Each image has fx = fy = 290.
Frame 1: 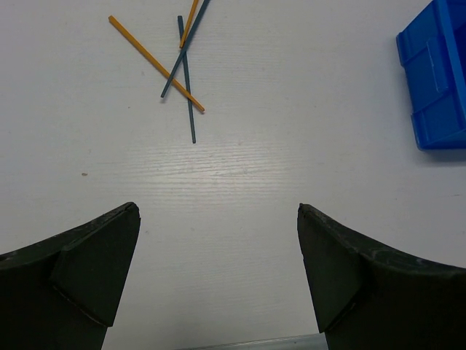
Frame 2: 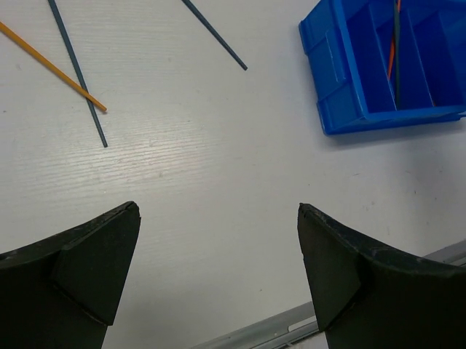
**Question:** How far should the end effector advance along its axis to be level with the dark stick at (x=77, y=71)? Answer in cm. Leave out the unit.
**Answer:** 21.5

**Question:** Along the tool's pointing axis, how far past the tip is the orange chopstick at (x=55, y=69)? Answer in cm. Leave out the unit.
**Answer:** 20.7

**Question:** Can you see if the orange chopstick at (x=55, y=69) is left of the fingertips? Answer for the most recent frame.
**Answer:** yes

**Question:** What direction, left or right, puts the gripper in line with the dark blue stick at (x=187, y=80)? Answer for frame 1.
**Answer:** left

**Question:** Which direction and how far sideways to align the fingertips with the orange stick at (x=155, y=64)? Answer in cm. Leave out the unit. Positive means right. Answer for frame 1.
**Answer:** -9.4

